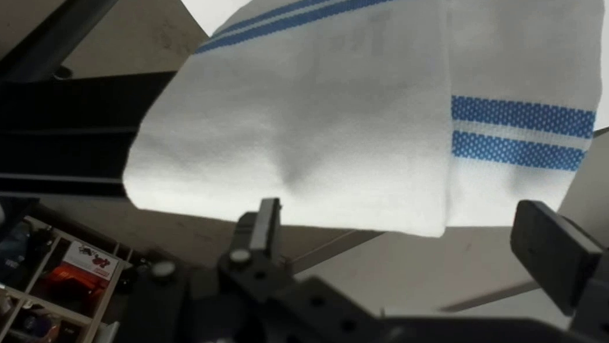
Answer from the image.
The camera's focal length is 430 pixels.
Tell me the distance from the viewpoint to point (x=136, y=135). (Unit: cm) A rough figure will do. Spell it out. twenty-two centimetres
Tell me which of point (x=203, y=10) and point (x=316, y=110) is more distant from the lens. point (x=203, y=10)
How far back from the lens is point (x=598, y=96)? (Unit: cm) A rough figure will do. Spell it out. fifteen centimetres
Which one is closer to the lens, point (x=410, y=173) or point (x=39, y=257), in this image? point (x=410, y=173)
Estimate the distance from the camera to point (x=388, y=216). (Unit: cm) A rough figure will do. Spell it out. eighteen centimetres
Based on this photo, what's the distance between point (x=39, y=257) and point (x=388, y=216)? (Unit: cm) A rough figure will do. Spell it out. two hundred thirty-four centimetres
